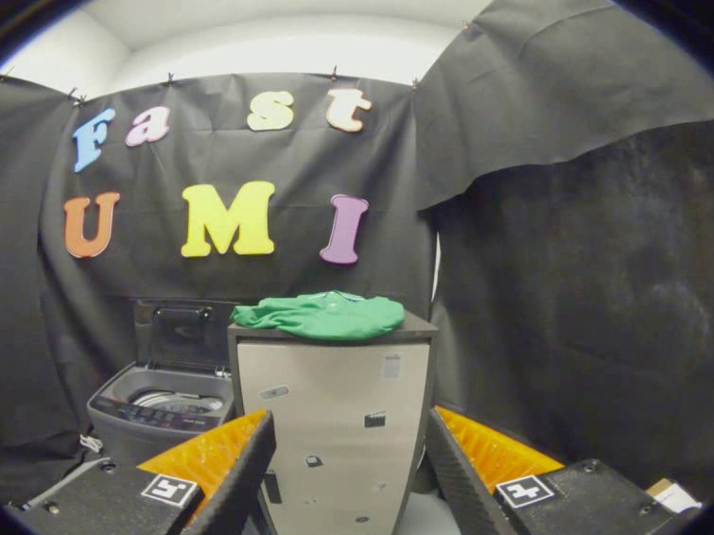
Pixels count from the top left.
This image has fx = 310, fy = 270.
<question>camera to the green garment @ <322, 316> distance pls
Use a full sentence.</question>
<answer>The estimated depth of the green garment @ <322, 316> from the camera is 22.1 inches.</answer>
<question>Determine whether point <238, 213> or the tall grey cabinet @ <334, 442> is closer to the camera. Use a full sentence.</question>
<answer>Between point <238, 213> and the tall grey cabinet @ <334, 442>, the one more in the foreground is the tall grey cabinet @ <334, 442>.</answer>
<question>Is the grey top-loading washing machine @ <159, 414> further away from the camera than point <259, 293>?</question>
<answer>No</answer>
